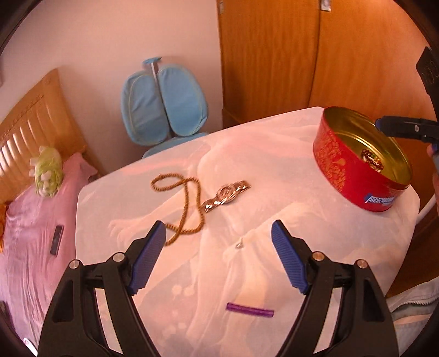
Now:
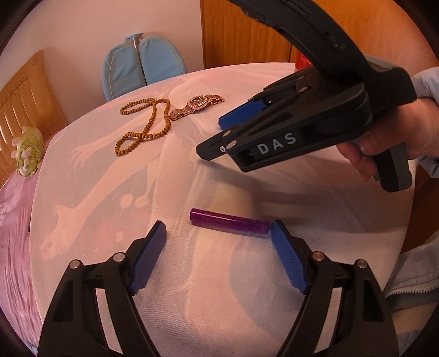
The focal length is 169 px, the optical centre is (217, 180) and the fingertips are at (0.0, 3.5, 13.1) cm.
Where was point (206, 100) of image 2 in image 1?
[234, 191]
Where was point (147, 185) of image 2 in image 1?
[192, 279]
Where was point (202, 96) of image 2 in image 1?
[231, 186]
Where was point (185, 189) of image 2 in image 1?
[221, 286]
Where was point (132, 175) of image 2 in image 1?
[178, 268]
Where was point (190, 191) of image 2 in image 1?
[225, 288]
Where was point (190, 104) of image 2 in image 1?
[220, 194]
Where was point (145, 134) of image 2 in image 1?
[182, 226]
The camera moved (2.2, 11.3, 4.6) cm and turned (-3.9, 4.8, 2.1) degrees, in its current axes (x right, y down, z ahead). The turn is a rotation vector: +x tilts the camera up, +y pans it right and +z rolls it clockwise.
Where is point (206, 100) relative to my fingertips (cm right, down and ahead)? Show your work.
Match in image 1: (234, 191)
Lens distortion: too large to triangulate
Depth by eye ≈ 21.9 cm
Right of the camera ≈ -1.6 cm
Down from the camera ≈ -11.2 cm
Offset = (right, down, depth) - fingertips = (-1.6, -11.2, 21.9) - (0.0, 3.5, 13.1) = (-1.6, -14.7, 8.8) cm
Between the fingers? no
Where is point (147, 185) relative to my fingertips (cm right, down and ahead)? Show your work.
Match in image 1: (192, 279)
Lens distortion: too large to triangulate
Depth by eye ≈ 15.1 cm
Right of the camera ≈ -6.7 cm
Down from the camera ≈ 0.5 cm
Offset = (right, down, depth) - fingertips = (-6.7, 0.5, 15.1) - (0.0, 3.5, 13.1) = (-6.7, -3.0, 2.0) cm
Between the fingers? no
